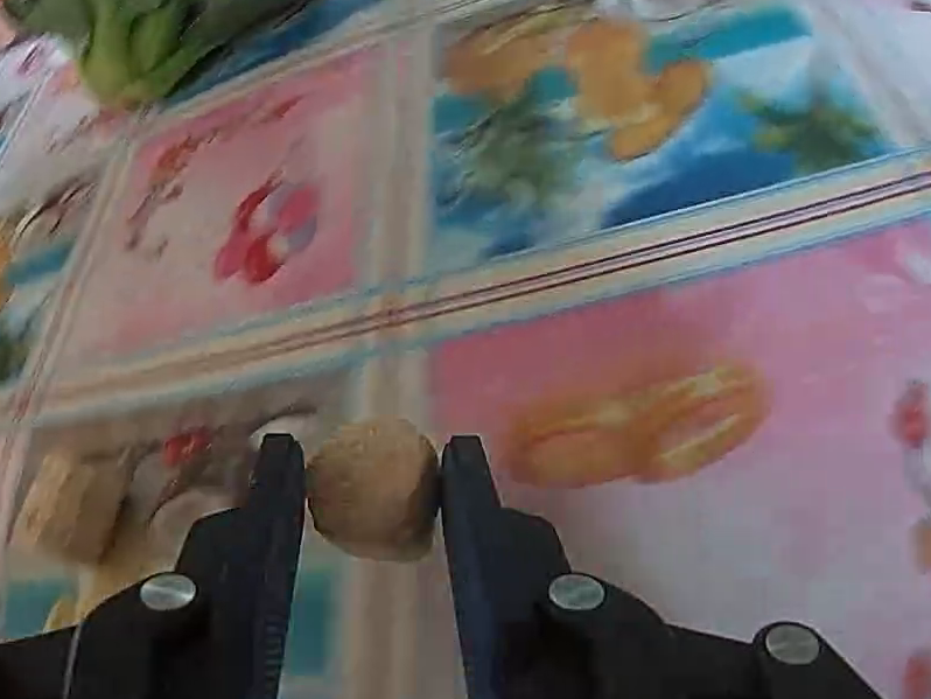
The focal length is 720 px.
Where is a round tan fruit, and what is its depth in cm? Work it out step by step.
Position in the image: (375, 500)
Opposite edges: (369, 559), (373, 417)
Span in pixels = sqrt((373 - 369)^2 + (559 - 417)^2) = 142 px
Actual span ≈ 2.5 cm
Depth = focal length * actual span / span in pixels = 720 * 2.5 / 142 = 12.7 cm
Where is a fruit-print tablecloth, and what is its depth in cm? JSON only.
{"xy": [672, 135], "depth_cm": 18.2}
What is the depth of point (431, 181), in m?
0.21
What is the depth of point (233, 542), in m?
0.10
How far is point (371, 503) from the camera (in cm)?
11.6
